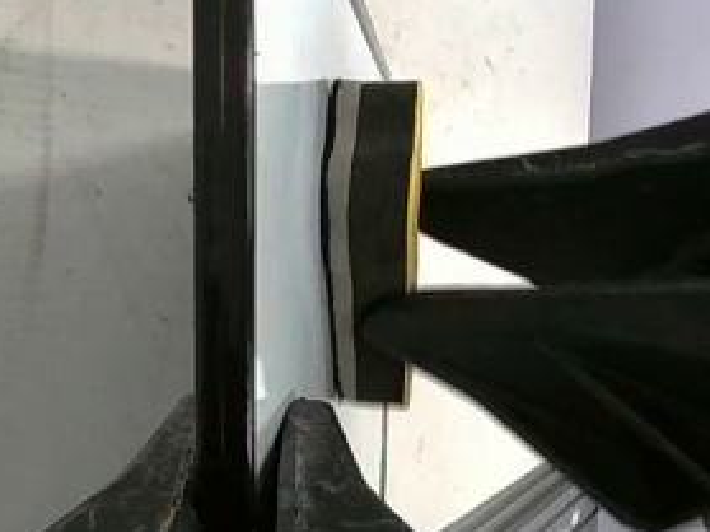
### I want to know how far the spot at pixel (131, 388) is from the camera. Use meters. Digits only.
0.349

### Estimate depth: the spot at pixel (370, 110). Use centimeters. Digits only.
19.1

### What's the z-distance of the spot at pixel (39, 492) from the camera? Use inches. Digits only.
12.3

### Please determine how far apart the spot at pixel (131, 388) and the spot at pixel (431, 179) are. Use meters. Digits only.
0.177

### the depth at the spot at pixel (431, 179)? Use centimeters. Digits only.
21.3

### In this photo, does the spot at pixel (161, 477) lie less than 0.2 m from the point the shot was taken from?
yes

